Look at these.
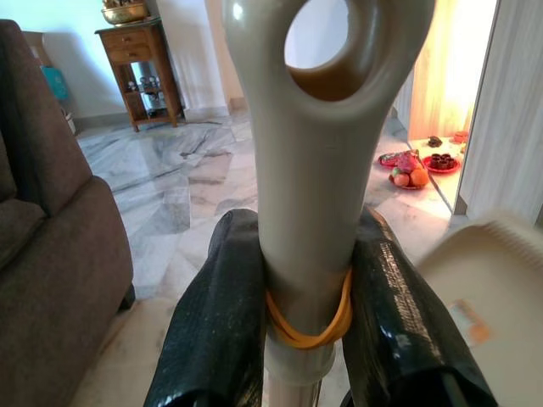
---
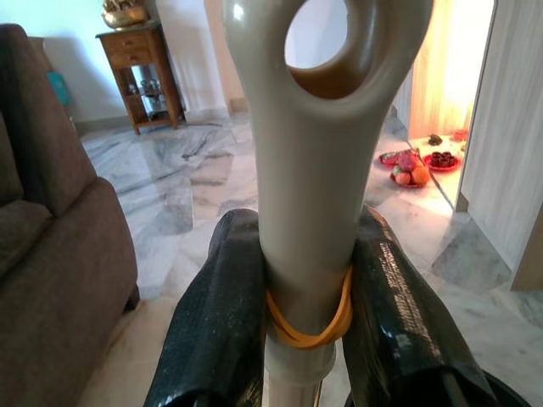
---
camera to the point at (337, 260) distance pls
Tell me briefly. Roughly 7.0 cm.
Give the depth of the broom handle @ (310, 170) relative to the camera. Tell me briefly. It's 5.9 cm away.
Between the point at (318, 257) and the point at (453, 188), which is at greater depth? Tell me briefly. The point at (453, 188) is the farther one.
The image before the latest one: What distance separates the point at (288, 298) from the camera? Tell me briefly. The depth is 7.4 cm.
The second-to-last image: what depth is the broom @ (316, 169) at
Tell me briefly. Approximately 5.9 cm.
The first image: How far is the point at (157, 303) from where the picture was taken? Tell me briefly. The point at (157, 303) sits about 109.5 cm away.
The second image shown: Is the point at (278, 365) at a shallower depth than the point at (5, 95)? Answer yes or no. Yes
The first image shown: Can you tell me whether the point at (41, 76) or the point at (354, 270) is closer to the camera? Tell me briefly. The point at (354, 270), it seems.
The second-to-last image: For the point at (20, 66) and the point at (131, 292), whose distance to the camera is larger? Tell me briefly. Probably the point at (131, 292).
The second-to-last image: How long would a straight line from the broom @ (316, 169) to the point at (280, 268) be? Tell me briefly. Best guess: 2.3 cm.
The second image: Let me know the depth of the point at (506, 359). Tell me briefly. About 80.6 cm from the camera.
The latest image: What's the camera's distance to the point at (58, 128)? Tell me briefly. Close to 83.5 cm.
